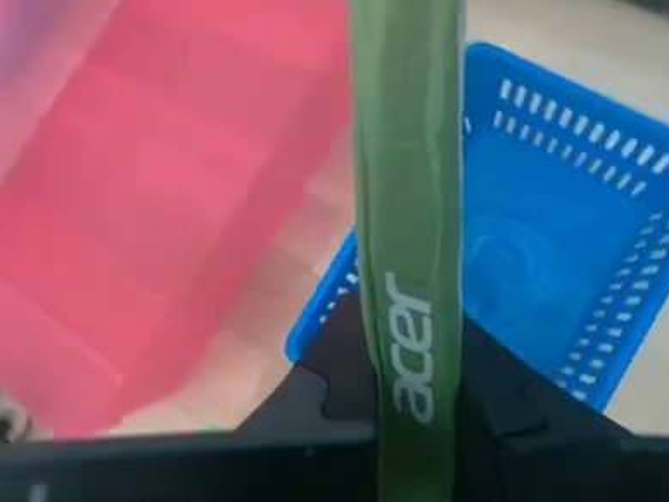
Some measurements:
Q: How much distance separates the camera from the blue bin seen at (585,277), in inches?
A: 9.9
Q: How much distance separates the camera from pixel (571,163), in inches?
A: 10.2
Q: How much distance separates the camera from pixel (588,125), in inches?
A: 8.9
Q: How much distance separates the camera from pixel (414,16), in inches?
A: 2.4
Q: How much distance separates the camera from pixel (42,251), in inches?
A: 13.0
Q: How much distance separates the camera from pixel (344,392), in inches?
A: 2.7
